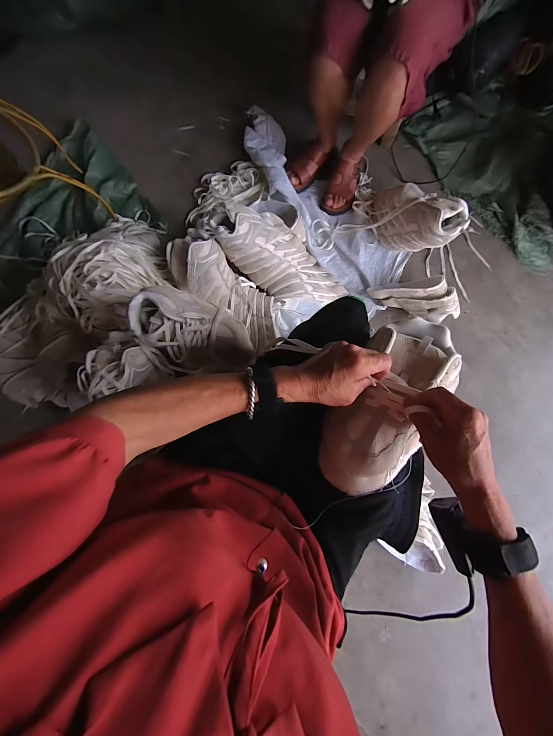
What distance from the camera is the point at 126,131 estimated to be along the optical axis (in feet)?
4.369

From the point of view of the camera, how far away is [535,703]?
211 mm

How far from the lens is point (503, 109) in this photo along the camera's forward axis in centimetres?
132.4

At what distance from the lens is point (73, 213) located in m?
1.689

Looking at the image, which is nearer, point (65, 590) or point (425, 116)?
point (65, 590)

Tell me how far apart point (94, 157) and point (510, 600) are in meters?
2.306

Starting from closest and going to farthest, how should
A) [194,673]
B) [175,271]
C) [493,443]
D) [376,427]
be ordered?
[194,673] < [376,427] < [175,271] < [493,443]

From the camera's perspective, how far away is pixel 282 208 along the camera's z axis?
1110 millimetres

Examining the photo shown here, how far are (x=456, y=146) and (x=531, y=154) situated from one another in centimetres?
36.6

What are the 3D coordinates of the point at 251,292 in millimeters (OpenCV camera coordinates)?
(-83, -253, 922)

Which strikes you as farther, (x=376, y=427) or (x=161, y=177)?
(x=161, y=177)

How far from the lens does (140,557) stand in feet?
0.629

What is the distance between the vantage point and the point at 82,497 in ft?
0.622

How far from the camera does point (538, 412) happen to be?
3.276ft

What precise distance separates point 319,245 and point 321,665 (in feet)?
3.747

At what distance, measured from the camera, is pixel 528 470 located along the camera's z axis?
95.6 cm

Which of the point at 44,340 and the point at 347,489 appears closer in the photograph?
the point at 347,489

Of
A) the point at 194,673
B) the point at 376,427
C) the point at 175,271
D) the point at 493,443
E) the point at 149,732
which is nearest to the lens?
the point at 149,732

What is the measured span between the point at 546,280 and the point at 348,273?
2.626 ft

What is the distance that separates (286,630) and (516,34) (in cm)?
212.7

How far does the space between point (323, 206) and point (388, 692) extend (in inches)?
64.74

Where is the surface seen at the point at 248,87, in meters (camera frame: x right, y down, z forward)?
(-0.144, -1.451, 1.417)

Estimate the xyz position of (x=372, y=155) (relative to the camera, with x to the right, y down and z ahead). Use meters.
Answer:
(0.427, -0.946, 1.223)
